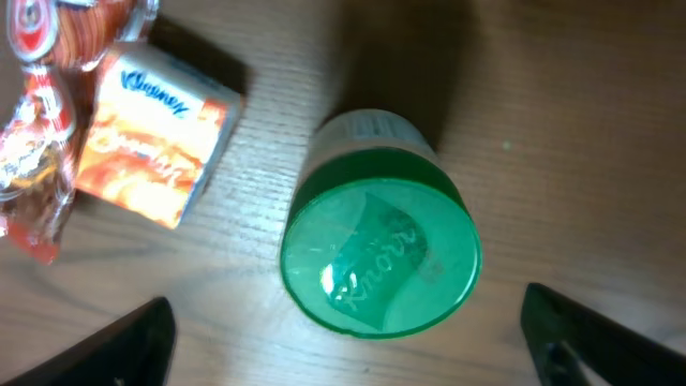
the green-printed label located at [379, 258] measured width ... 21 millimeters
